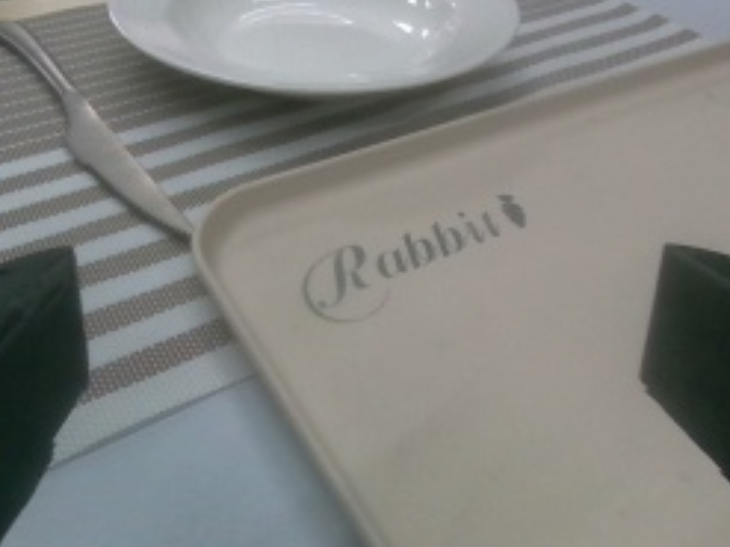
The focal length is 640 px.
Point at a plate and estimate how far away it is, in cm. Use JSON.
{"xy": [299, 13], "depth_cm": 38.3}
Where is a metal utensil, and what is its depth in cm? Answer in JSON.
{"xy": [96, 146], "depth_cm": 27.6}
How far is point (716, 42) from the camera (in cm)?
38.4
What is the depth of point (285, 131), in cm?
29.5
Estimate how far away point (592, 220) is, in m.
0.249
